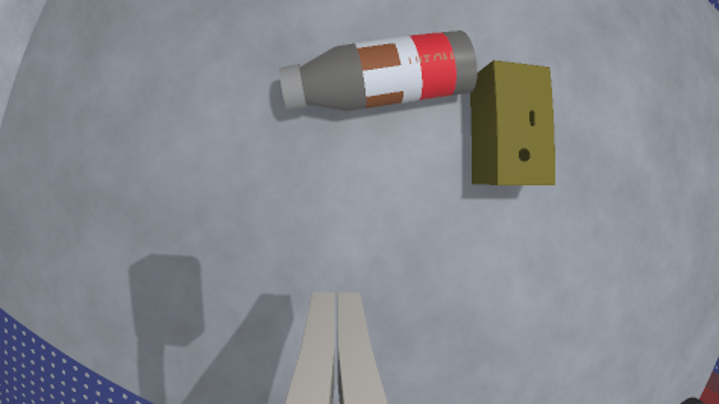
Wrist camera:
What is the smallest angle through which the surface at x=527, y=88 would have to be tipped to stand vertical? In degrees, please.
90 degrees

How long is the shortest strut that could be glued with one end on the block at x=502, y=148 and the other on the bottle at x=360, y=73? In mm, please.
7mm

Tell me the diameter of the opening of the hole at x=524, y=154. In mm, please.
9mm

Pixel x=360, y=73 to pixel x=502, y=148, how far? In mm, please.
100mm

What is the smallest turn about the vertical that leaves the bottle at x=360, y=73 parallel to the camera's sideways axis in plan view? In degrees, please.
10 degrees

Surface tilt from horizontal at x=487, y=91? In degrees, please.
89 degrees

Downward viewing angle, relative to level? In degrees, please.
85 degrees

